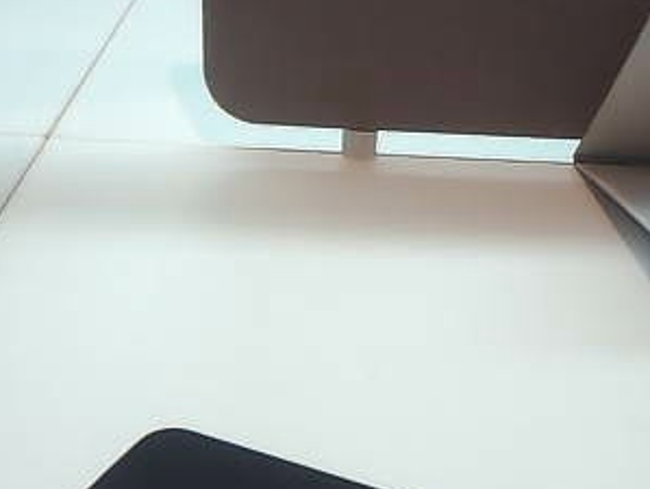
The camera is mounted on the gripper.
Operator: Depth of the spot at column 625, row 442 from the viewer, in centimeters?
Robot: 39.2 cm.
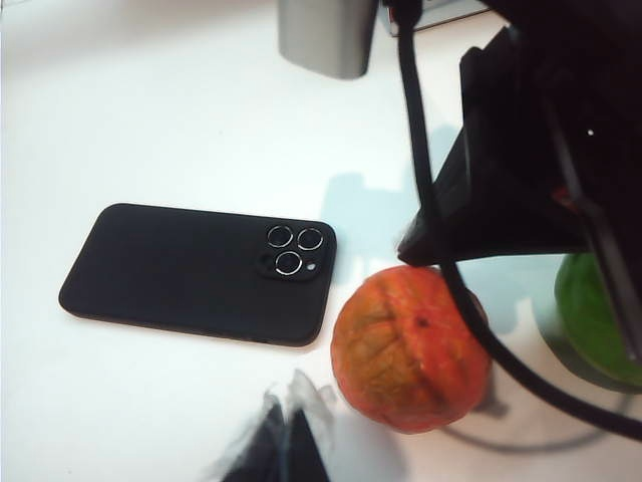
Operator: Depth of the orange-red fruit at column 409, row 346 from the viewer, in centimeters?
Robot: 17.9 cm.
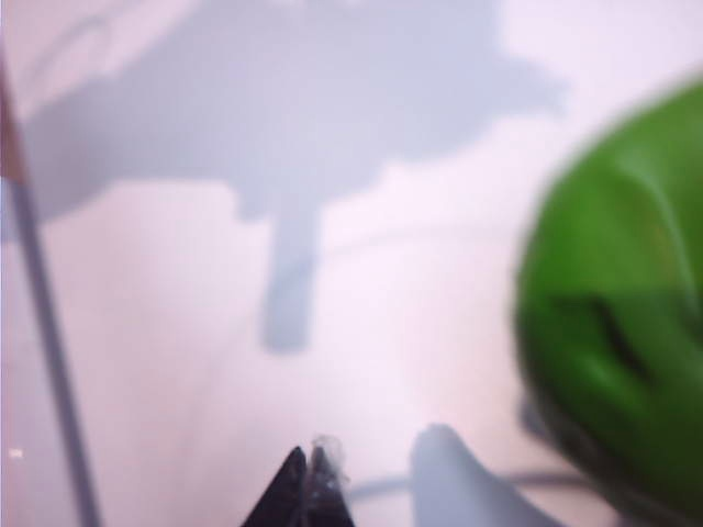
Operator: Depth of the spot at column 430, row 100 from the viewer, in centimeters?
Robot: 17.2 cm.
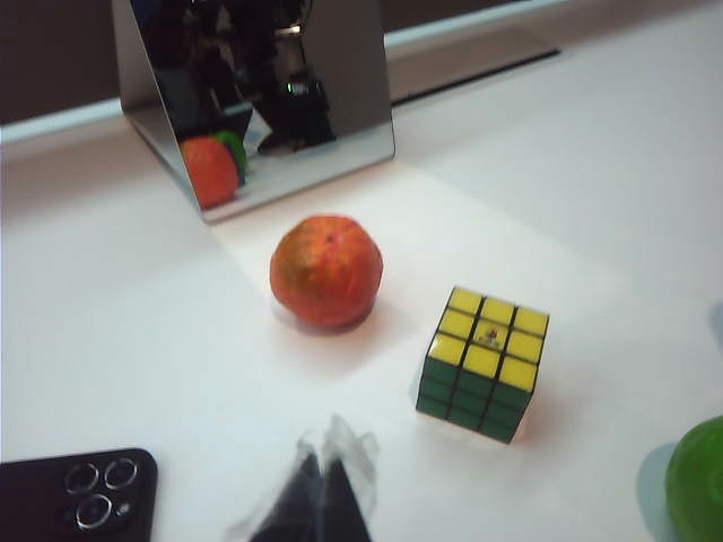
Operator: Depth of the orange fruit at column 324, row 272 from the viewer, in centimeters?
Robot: 30.8 cm.
